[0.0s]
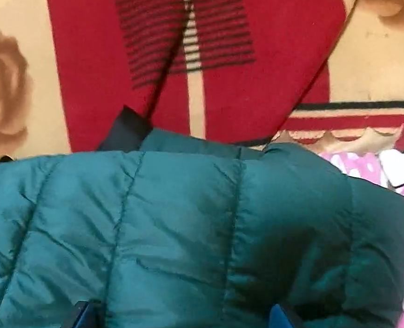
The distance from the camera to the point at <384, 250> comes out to 0.112 m.
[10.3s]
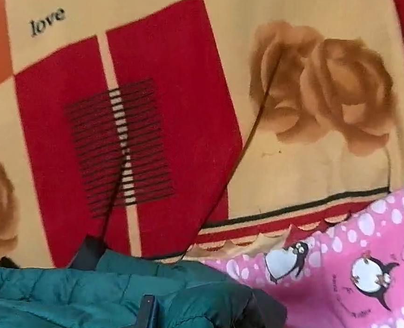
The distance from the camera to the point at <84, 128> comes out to 0.317 m.
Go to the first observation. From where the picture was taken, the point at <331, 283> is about 0.106 m away.
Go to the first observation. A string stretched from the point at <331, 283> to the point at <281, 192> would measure 0.046 m.
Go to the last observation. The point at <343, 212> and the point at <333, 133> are 0.091 m apart.
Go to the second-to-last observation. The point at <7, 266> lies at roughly 0.102 m from the camera.
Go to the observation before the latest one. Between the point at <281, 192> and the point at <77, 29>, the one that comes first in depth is the point at <281, 192>.
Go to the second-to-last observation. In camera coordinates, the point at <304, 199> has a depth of 0.121 m.
